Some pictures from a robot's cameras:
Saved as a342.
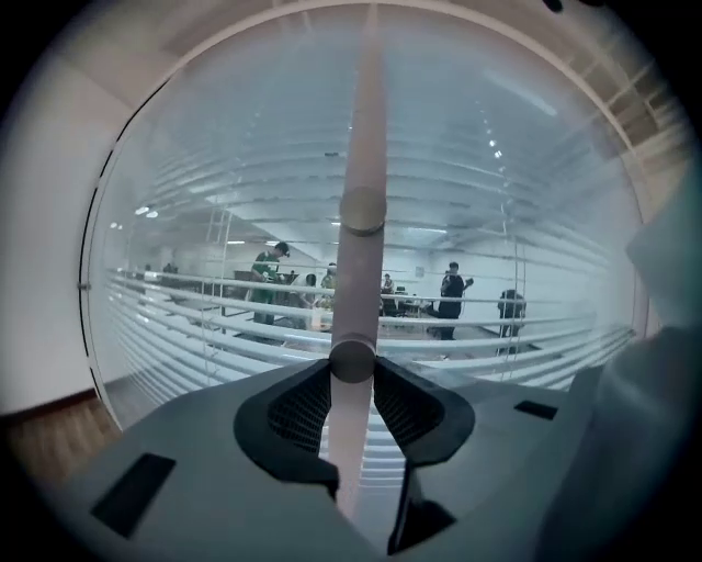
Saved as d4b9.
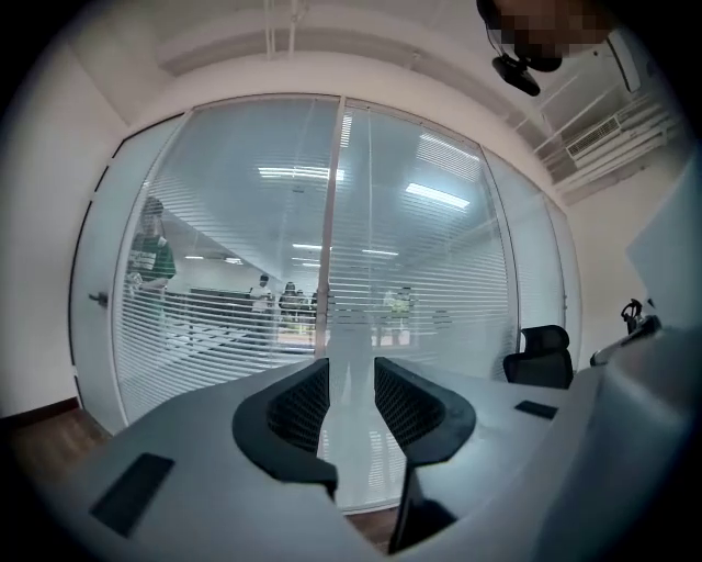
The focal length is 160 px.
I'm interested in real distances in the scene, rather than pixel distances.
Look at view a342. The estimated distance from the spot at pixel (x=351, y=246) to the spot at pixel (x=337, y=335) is 64mm.
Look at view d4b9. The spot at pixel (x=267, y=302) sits 497mm from the camera.
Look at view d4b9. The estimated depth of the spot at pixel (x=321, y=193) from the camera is 574mm.
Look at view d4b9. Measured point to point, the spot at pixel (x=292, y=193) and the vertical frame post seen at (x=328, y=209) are 149mm apart.
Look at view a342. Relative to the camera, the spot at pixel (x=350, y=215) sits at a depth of 111mm.
